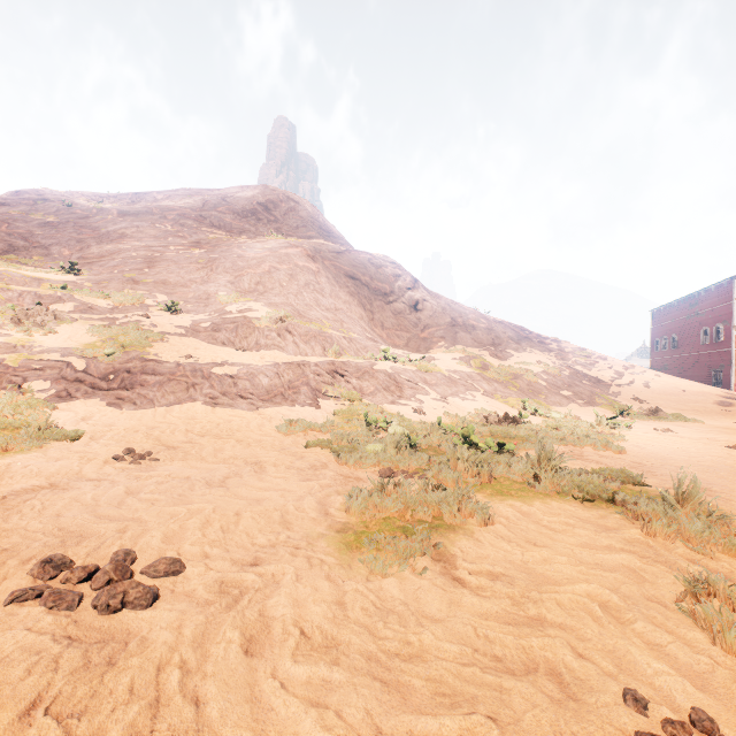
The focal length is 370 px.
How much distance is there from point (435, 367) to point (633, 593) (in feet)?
40.4

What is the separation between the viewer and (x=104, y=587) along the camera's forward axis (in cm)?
212

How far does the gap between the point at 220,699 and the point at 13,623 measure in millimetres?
1238

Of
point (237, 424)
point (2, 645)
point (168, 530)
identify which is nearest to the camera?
point (2, 645)

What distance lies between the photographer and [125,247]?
20500 mm

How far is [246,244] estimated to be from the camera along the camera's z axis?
21859 mm

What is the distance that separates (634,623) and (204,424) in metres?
6.98

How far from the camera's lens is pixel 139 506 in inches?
131

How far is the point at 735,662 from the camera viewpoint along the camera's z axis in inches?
69.4

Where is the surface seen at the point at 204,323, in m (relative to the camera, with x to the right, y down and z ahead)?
(-5.65, -1.53, 12.68)

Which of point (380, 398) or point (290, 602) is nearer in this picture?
point (290, 602)

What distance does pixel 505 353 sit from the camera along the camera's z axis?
2233 centimetres

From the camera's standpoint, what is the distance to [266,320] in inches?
523

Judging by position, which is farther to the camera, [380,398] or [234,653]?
[380,398]

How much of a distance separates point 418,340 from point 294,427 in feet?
52.2

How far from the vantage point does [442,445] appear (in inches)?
262

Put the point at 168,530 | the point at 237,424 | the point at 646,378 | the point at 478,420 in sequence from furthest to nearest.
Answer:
the point at 646,378
the point at 478,420
the point at 237,424
the point at 168,530

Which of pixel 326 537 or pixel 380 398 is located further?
pixel 380 398

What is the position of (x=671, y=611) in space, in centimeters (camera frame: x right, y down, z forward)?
(177, 142, 214)

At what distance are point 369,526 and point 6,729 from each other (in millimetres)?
2295

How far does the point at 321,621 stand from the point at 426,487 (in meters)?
2.24

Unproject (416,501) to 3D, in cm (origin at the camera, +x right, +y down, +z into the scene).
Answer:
(45, 123, 338)

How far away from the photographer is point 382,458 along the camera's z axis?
5.23 m
